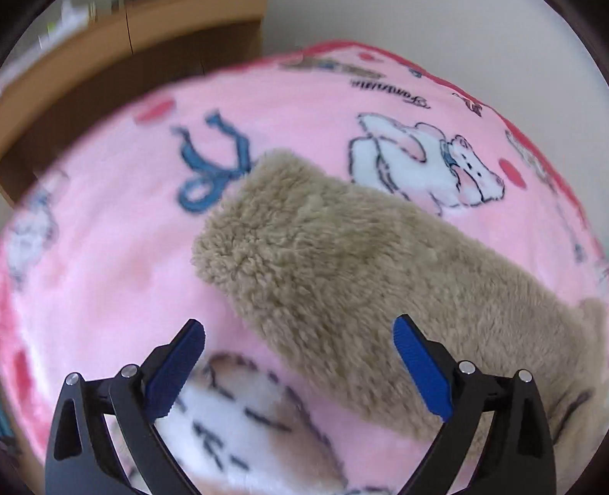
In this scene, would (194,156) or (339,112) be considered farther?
(339,112)

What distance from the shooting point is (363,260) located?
16.0 centimetres

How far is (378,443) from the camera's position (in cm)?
11.6

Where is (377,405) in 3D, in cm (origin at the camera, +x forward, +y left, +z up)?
(12.7, -4.9, -10.4)

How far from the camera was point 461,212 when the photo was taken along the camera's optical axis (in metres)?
0.237

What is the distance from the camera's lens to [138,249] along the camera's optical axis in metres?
0.166

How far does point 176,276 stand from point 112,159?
20.5cm

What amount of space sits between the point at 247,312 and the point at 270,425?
77 millimetres

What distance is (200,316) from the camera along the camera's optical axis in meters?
0.148

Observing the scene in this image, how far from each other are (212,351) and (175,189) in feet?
0.494

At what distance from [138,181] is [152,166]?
0.94 inches

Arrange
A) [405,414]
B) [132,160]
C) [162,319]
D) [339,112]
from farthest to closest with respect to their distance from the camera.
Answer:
1. [339,112]
2. [132,160]
3. [162,319]
4. [405,414]

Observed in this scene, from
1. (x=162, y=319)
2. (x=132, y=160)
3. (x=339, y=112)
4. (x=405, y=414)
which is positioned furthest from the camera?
(x=339, y=112)

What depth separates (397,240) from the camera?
16.7 centimetres

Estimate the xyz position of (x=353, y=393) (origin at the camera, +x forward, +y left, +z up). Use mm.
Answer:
(131, -32, -94)

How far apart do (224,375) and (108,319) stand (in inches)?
4.32

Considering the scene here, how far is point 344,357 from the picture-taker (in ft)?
0.452

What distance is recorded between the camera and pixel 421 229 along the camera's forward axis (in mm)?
173

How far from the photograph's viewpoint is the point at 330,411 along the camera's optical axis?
127 millimetres

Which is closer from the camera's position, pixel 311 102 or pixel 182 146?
pixel 182 146

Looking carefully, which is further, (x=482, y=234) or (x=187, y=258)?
(x=482, y=234)

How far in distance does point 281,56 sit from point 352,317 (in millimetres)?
569

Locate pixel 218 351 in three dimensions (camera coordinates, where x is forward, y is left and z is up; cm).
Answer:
(14.0, 5.7, -6.9)
